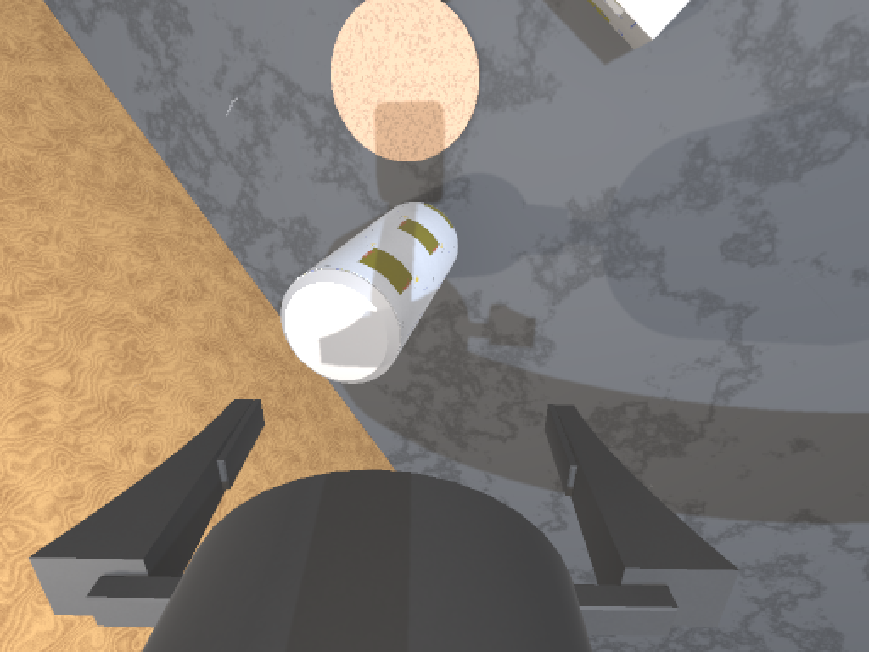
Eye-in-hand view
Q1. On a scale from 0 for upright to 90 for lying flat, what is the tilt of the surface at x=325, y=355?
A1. 90°

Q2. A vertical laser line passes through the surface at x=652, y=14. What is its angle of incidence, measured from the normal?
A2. 0°

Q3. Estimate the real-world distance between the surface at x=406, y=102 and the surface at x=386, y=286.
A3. 137mm

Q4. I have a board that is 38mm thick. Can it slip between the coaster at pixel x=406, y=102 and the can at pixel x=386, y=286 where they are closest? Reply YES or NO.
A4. NO

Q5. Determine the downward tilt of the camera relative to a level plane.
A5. 61°

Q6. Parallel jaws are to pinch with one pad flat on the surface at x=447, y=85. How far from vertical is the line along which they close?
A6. 0°

